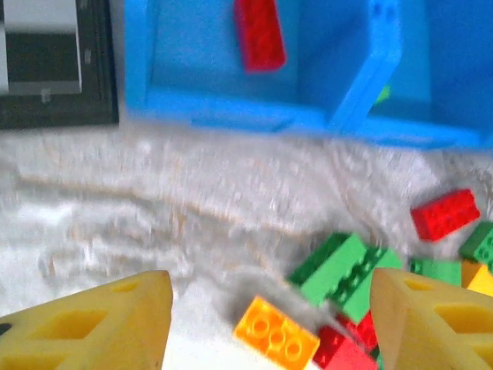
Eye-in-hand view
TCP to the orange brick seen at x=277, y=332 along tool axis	109 millimetres.
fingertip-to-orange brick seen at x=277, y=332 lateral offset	7 millimetres right.
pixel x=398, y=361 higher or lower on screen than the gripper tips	Lower.
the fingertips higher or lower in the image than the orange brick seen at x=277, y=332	Higher.
